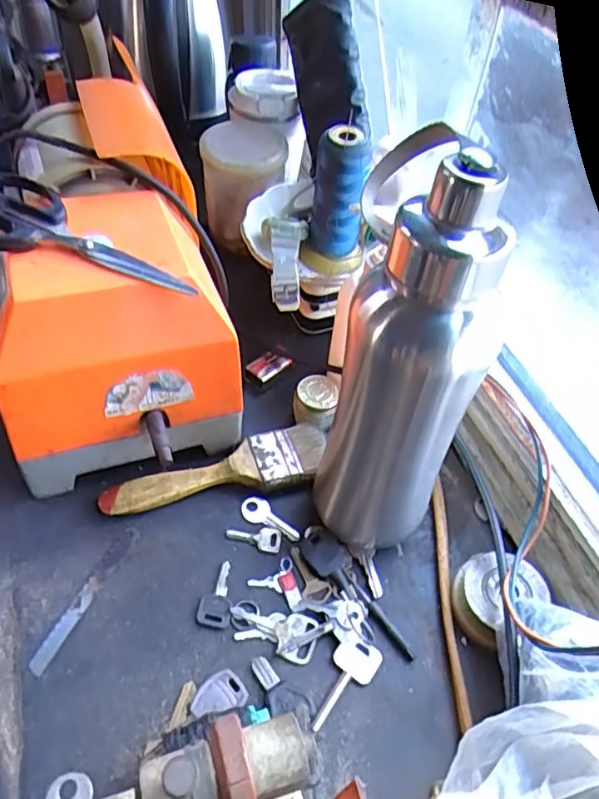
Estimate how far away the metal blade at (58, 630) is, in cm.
37.0
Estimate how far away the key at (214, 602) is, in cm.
39.2
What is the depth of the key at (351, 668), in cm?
36.6
